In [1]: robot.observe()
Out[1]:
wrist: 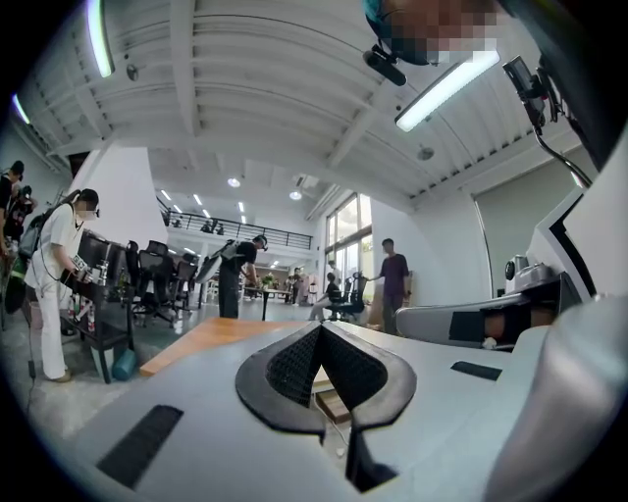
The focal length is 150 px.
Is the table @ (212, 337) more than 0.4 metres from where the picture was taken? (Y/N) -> Y.
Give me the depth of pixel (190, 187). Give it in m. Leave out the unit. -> 5.39
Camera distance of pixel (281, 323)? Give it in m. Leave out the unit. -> 1.29
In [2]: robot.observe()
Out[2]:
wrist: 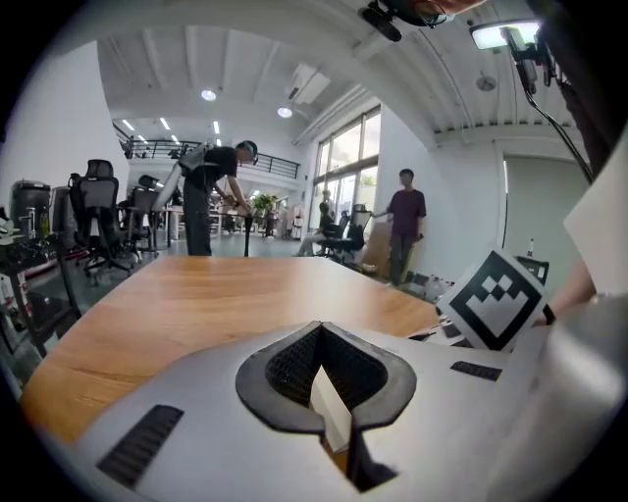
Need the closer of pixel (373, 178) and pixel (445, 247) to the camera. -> pixel (445, 247)
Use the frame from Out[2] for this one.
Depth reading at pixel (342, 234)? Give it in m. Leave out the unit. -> 2.87
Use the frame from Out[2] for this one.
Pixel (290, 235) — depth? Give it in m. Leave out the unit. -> 5.78
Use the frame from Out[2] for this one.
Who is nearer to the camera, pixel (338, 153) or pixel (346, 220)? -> pixel (346, 220)
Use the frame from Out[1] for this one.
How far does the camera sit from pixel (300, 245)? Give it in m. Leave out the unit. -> 7.37
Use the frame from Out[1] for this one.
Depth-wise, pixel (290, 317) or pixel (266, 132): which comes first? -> pixel (266, 132)
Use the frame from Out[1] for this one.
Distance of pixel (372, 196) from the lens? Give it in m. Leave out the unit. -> 2.41
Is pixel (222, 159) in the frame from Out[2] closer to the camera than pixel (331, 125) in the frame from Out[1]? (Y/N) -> Y.
